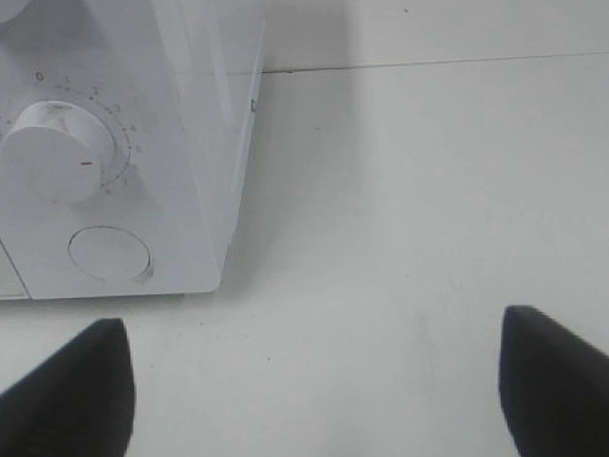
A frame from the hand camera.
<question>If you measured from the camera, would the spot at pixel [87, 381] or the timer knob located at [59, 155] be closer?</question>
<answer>The spot at pixel [87, 381], it seems.</answer>
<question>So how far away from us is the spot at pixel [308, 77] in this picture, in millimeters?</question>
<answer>It's 496 mm away.</answer>
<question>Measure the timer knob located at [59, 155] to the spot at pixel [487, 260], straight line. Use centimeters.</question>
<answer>Around 22.5 cm.</answer>
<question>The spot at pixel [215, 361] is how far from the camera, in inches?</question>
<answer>It's 11.5 in away.</answer>
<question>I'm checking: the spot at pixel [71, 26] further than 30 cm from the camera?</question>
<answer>no</answer>
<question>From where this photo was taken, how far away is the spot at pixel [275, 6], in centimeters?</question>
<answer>Roughly 60.0 cm.</answer>
